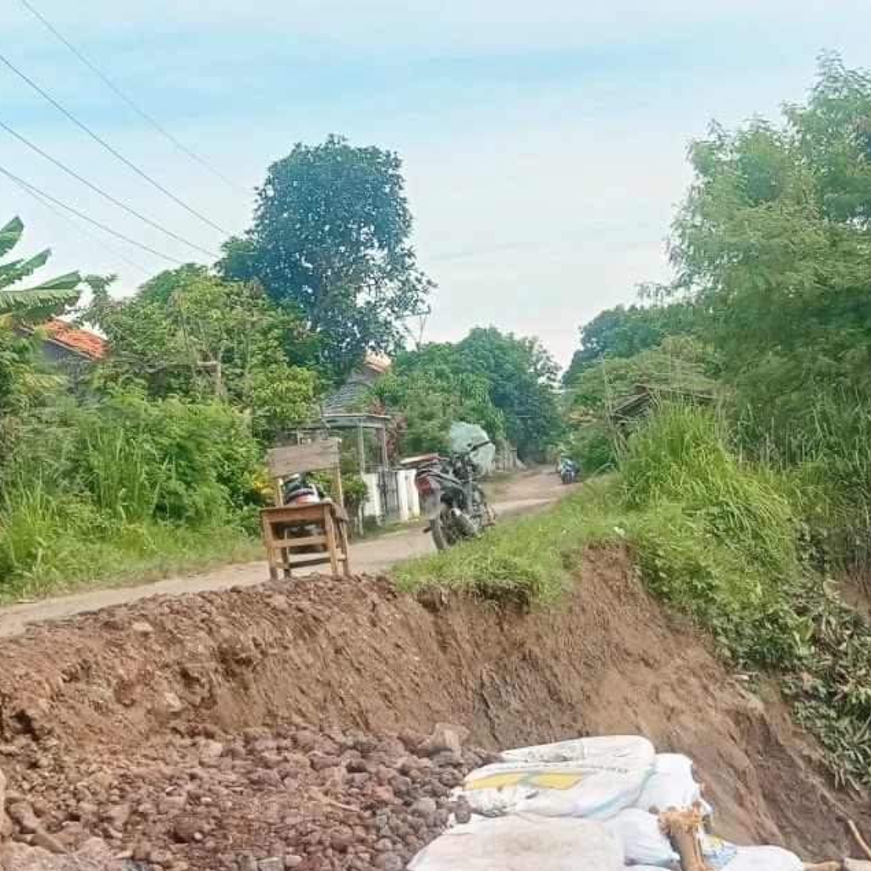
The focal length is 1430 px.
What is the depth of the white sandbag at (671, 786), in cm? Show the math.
Opposite edges: (635, 800), (702, 800)
Real size ≈ 22.6 cm
Size in the image = 702 − 635 = 67 px
Distance = focal length × real size / size in the image = 1430 × 22.6 / 67 = 482.4 cm
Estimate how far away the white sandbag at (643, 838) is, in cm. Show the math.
Opposite edges: (629, 808), (658, 866)
Real size ≈ 19.4 cm
Size in the image = √((658 − 629)² + (866 − 808)²) = 65 px
Distance = focal length × real size / size in the image = 1430 × 19.4 / 65 = 426.8 cm
